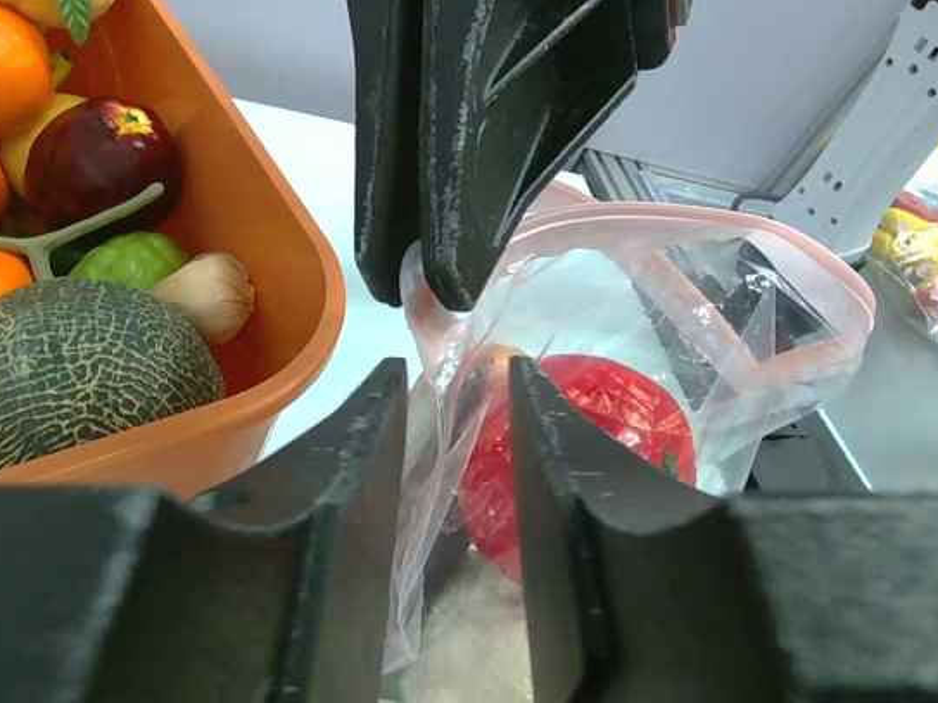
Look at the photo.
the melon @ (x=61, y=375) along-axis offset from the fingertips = 47 mm
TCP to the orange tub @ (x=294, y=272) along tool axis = 120 mm
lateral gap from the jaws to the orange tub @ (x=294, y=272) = 71 mm left
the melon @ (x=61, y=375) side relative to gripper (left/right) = left
